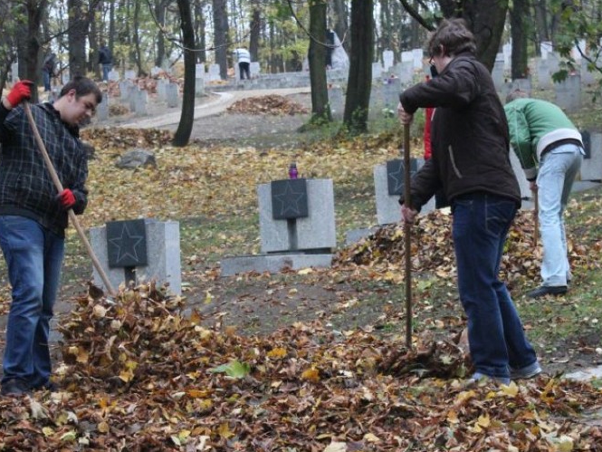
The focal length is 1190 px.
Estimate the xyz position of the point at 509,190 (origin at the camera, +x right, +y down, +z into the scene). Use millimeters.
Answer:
(1113, -189, 6365)

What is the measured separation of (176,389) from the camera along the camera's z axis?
6.63 metres

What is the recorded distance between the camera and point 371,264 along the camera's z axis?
11.7 meters

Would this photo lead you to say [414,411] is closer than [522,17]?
Yes

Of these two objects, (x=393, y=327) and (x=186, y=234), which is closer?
(x=393, y=327)

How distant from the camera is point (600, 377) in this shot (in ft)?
22.4

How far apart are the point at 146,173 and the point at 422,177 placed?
1614cm

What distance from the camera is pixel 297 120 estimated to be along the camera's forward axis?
33.7 metres

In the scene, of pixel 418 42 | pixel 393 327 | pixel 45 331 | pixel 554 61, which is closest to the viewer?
pixel 45 331

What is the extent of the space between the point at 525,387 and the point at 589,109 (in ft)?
83.3

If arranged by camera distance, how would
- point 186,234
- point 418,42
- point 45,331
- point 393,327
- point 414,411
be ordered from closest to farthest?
1. point 414,411
2. point 45,331
3. point 393,327
4. point 186,234
5. point 418,42

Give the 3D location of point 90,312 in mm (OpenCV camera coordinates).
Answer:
(-1263, 515, 7067)

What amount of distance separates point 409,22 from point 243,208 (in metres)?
46.1

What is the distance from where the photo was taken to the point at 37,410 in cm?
578

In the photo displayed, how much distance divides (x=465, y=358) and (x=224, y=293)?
4.60m

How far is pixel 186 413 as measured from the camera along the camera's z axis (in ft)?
20.3

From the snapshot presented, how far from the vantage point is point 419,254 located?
36.9 feet

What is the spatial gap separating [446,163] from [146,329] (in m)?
2.06

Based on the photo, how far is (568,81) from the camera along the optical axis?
1228 inches

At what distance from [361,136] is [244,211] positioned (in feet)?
21.2

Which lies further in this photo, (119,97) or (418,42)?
(418,42)

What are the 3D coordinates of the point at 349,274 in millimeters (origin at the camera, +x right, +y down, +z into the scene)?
(461, 461, 11192)

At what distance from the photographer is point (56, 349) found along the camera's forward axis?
8853 mm
